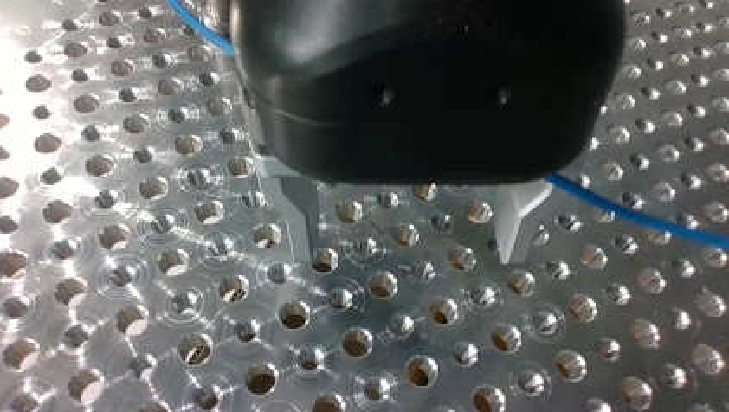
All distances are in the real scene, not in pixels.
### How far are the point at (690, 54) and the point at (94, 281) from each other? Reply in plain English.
That's roughly 258 millimetres.

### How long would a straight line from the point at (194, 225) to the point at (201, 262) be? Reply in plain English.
I get 13 millimetres.

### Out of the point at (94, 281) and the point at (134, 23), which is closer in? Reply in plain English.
the point at (94, 281)

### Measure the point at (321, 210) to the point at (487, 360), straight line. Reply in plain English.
My estimate is 71 millimetres.

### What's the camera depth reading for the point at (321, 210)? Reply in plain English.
Approximately 175 millimetres.

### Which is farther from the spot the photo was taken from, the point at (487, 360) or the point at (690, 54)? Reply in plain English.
It's the point at (690, 54).

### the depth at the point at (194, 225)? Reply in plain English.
About 167 millimetres from the camera.

